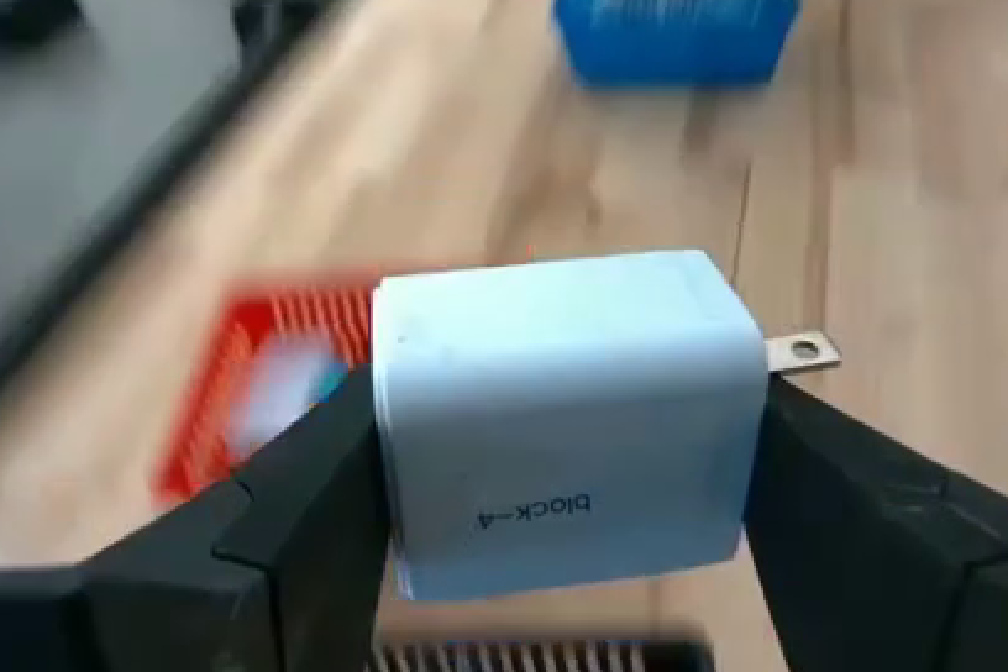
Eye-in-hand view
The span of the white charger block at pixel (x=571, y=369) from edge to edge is 4.3cm.
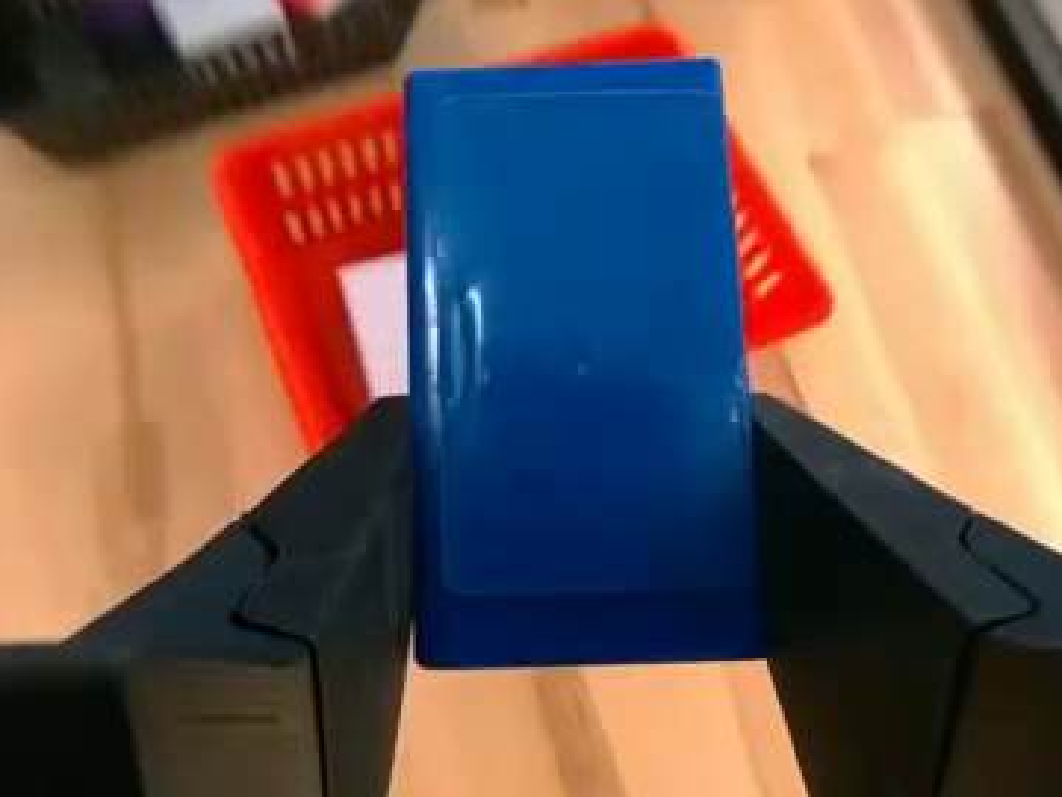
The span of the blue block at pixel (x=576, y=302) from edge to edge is 3.3cm.
